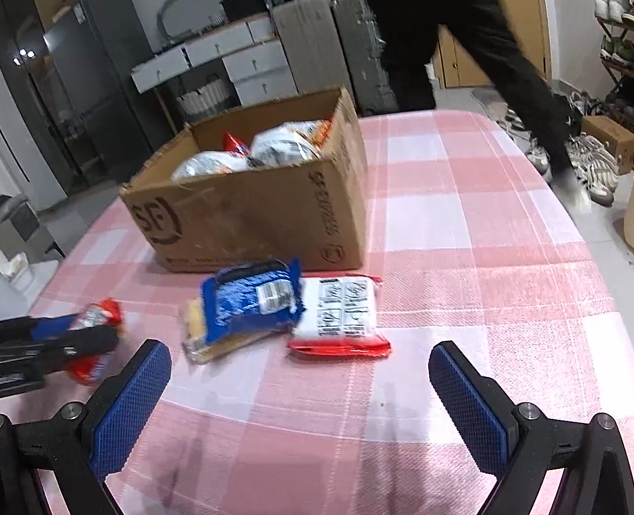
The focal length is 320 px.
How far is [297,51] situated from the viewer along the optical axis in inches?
55.23

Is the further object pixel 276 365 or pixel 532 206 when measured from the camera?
pixel 532 206

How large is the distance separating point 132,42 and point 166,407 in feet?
7.563

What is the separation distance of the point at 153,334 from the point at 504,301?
0.987 ft

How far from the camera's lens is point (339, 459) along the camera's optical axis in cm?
15.7

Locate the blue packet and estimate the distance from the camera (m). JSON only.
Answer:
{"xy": [254, 302], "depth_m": 0.200}

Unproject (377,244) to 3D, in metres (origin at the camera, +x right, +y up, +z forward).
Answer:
(0.051, 0.011, 0.269)

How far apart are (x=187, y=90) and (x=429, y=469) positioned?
7.178 ft

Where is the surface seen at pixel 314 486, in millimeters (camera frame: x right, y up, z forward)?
(1, -128, 146)

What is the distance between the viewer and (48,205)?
2.265m

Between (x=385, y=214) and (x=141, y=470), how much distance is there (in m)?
0.302

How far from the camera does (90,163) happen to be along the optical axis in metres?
2.001

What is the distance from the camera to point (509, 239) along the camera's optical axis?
24.5 cm

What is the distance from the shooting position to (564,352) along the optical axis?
6.33 inches

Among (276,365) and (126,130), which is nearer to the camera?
(276,365)

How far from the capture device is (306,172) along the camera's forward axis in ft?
0.639

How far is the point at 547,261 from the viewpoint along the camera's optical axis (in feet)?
0.711

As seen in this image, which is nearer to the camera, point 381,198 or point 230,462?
point 230,462
